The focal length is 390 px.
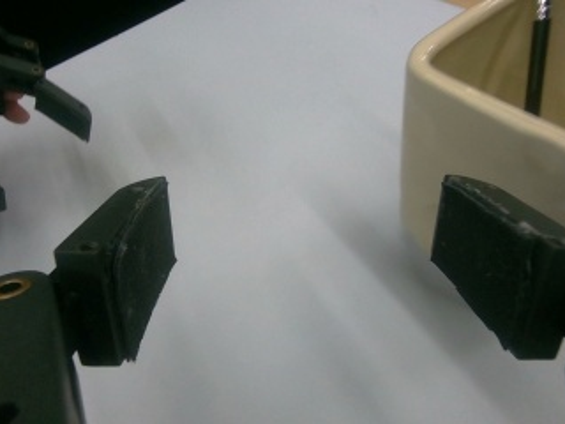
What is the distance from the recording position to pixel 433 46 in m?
0.138

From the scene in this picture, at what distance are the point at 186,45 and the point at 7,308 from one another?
400 millimetres

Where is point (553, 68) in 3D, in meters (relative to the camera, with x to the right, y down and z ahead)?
(0.116, -0.062, 0.165)

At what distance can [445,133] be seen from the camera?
0.440 ft

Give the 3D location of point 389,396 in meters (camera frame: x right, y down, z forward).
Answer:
(0.047, 0.082, 0.170)

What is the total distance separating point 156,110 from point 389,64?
205mm

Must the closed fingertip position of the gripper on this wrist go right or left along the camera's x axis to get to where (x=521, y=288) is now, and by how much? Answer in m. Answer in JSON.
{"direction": "right", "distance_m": 0.040}

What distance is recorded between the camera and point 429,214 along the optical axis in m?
0.175

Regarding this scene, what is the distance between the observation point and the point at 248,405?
0.180 m

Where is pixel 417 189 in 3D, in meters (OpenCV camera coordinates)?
(0.060, -0.010, 0.171)

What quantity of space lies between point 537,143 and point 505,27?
0.076 meters

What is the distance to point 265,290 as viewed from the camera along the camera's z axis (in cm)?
21.4

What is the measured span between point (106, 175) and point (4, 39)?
11.1cm

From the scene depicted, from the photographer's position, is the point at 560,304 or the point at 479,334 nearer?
the point at 560,304

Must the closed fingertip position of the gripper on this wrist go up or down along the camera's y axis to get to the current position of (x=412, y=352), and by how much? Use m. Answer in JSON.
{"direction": "down", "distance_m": 0.059}

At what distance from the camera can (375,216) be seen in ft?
0.747

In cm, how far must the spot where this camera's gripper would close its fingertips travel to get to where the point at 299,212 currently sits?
12.9

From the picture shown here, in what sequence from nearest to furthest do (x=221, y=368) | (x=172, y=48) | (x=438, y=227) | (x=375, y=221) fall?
1. (x=438, y=227)
2. (x=221, y=368)
3. (x=375, y=221)
4. (x=172, y=48)

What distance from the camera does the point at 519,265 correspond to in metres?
0.075

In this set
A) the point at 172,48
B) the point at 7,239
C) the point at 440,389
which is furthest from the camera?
the point at 172,48

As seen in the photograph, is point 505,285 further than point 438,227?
No

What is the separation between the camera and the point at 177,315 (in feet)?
0.709

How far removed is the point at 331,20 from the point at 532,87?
24.8 centimetres

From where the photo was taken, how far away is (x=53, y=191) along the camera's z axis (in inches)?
12.11

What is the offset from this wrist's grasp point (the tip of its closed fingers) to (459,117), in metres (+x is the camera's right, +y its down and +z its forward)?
(0.050, -0.037, 0.012)

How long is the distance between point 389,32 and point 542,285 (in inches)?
12.57

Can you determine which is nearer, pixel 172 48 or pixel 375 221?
pixel 375 221
